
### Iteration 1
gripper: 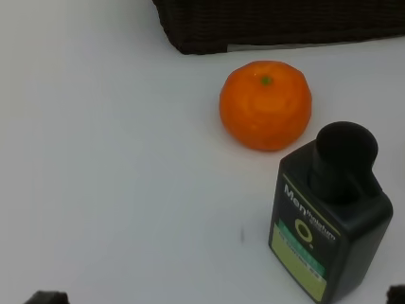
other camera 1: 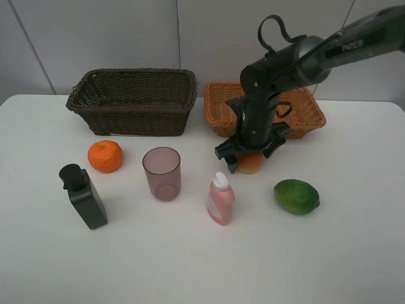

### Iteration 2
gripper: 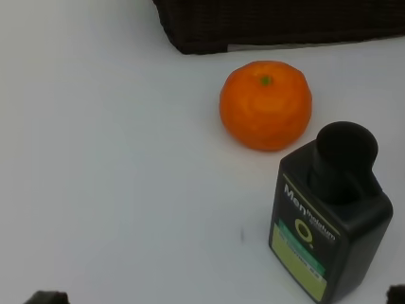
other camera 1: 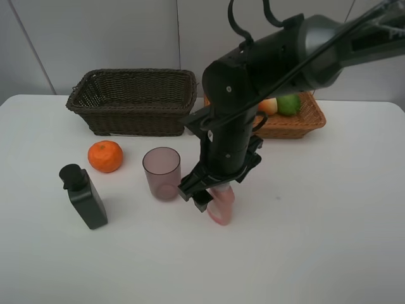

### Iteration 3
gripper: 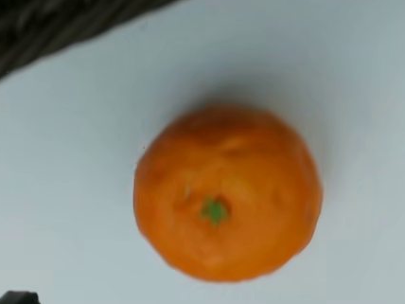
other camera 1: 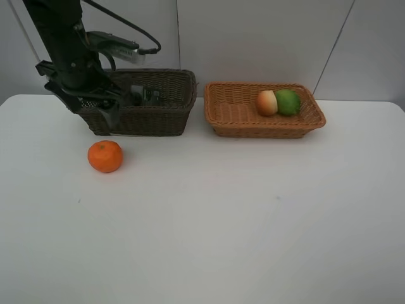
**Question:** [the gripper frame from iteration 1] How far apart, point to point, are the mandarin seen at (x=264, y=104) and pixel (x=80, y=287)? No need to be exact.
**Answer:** 0.19m.

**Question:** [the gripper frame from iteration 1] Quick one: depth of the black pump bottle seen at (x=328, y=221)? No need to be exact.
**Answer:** 0.32m.

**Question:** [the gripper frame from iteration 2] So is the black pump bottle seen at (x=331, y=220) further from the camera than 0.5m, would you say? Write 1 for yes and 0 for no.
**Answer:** 0

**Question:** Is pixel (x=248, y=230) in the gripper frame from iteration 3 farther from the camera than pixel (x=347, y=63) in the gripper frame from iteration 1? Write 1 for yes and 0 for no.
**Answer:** 0

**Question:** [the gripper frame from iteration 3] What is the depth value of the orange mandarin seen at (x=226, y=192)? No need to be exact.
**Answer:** 0.20m.

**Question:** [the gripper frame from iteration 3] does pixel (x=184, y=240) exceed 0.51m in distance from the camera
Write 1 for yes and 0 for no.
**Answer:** 0

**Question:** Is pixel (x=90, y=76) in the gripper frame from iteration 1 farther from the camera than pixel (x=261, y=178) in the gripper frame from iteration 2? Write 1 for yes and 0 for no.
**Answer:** 1

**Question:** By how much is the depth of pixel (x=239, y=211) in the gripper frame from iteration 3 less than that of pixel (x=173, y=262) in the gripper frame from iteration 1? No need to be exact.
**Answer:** 0.20m.

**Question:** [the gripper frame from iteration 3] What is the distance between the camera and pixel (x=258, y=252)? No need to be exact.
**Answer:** 0.21m.

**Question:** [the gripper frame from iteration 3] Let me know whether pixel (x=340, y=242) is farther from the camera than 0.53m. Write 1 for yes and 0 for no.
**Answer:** 0

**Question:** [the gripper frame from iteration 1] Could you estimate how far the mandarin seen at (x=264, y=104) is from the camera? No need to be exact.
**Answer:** 0.44m.

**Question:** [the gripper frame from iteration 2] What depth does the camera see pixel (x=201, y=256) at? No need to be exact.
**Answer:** 0.41m.

